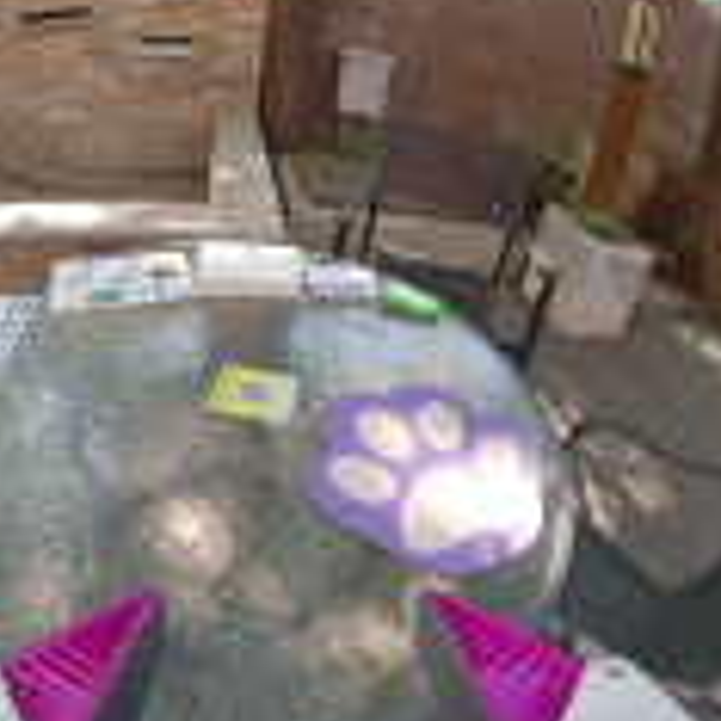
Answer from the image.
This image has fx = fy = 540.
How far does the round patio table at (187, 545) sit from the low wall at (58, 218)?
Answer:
~1.47 metres
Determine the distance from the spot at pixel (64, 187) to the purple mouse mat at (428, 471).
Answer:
~3.20 metres
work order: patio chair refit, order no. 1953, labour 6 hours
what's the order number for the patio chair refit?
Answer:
1953
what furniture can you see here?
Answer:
a round table and dark chairs
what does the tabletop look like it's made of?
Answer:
it looks like textured glass.
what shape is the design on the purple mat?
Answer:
a paw print
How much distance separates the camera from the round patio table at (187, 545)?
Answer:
~0.42 metres
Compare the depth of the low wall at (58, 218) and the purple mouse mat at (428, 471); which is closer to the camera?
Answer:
The purple mouse mat
